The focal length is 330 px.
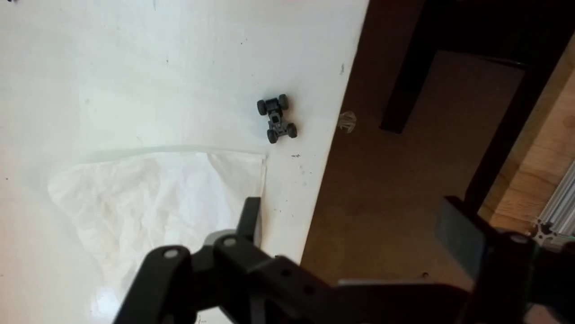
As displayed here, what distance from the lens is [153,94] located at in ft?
0.924

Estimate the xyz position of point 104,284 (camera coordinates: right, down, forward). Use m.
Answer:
(-0.204, 0.132, 0.364)

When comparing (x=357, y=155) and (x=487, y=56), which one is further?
(x=357, y=155)

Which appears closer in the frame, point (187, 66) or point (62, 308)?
point (187, 66)

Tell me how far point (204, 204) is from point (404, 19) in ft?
2.717

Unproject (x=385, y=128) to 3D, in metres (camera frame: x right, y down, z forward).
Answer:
(0.295, -0.110, 1.021)

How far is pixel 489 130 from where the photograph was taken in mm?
1047

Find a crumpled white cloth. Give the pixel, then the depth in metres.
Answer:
[157, 202], 0.317 metres

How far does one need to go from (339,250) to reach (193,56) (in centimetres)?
104.9

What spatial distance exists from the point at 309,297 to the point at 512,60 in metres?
0.539

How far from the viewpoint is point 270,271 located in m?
0.092

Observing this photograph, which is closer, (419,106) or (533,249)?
(533,249)

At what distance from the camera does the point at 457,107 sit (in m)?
1.014

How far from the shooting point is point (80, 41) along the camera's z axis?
0.269 meters

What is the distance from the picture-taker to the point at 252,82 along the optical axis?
0.896 feet

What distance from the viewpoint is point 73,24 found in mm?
265

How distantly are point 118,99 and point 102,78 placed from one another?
0.020 meters

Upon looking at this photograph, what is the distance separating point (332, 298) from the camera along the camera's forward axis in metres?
0.080
